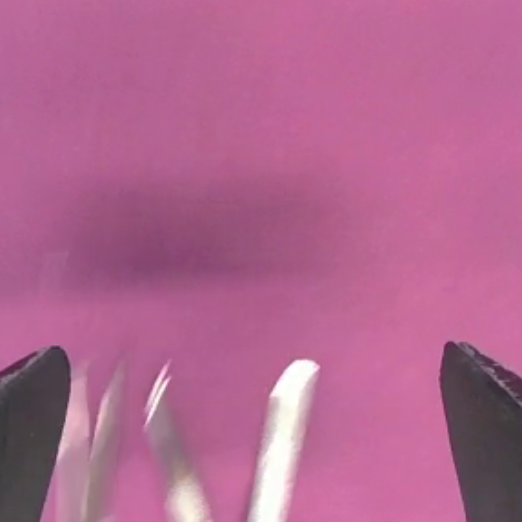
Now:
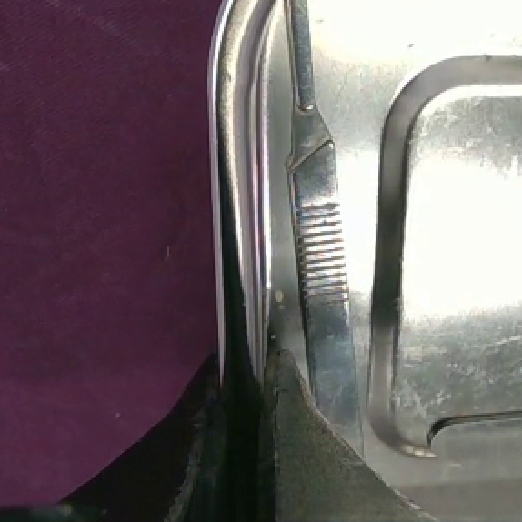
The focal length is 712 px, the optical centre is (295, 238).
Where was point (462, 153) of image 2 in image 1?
out of view
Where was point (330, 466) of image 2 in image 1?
on the gripper
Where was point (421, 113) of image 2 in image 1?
out of view
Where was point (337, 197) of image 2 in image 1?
out of view
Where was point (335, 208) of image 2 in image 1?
out of view
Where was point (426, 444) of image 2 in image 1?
out of view
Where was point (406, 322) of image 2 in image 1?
out of view
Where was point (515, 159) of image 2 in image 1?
out of view
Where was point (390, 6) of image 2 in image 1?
out of view
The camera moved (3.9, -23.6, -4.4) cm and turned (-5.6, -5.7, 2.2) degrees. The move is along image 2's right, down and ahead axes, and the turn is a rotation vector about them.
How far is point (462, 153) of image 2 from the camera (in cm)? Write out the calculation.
Match in image 1: out of view, so can't triangulate
Depth by eye ≈ 14.5 cm
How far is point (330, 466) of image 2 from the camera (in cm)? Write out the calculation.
Match in image 1: it moves with the camera, so can't triangulate
Depth by eye ≈ 8.4 cm
